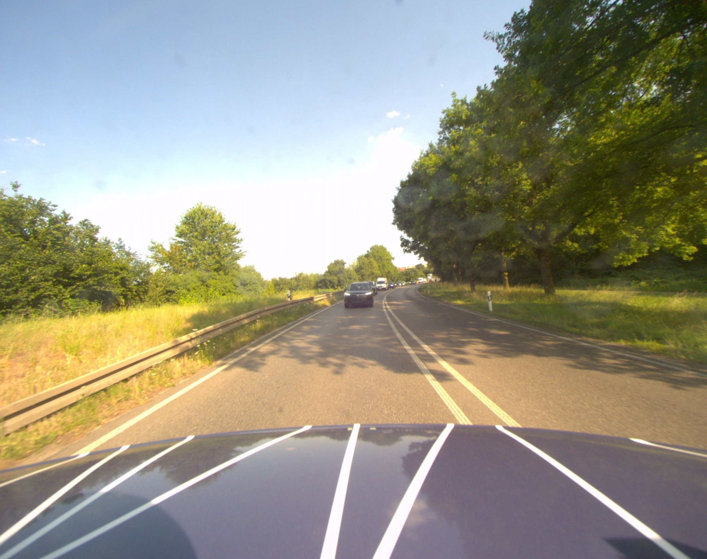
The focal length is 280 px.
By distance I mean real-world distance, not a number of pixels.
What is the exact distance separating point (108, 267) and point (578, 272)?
43.4m

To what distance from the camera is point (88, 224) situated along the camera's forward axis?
1498cm

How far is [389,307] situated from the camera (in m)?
17.9

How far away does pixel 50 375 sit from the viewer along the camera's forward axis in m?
4.73

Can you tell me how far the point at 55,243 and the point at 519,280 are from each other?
46.8 metres

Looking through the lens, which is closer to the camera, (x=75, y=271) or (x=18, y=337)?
(x=18, y=337)

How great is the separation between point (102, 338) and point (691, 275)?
39.1 meters

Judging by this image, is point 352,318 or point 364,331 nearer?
point 364,331

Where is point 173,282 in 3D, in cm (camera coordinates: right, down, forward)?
(-1322, 26, 2056)

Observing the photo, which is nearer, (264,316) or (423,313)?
(264,316)

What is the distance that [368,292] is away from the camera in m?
18.0

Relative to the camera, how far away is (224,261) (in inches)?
1019

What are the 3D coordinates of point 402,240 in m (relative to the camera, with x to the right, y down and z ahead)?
(5.25, -4.14, 29.45)

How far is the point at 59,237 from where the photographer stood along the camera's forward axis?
1346 cm

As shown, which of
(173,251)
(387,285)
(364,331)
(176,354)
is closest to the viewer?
(176,354)

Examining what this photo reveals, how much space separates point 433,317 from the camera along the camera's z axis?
1230 centimetres

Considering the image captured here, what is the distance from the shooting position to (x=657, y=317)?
8934mm

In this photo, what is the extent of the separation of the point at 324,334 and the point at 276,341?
159 cm

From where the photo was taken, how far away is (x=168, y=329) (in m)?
7.68

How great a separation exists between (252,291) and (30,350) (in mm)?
22231

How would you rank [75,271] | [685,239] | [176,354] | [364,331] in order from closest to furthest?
[176,354] < [364,331] < [685,239] < [75,271]

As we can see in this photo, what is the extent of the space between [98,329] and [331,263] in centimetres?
6490

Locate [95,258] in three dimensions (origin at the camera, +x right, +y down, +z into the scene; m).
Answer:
(-13.25, -1.04, 14.44)
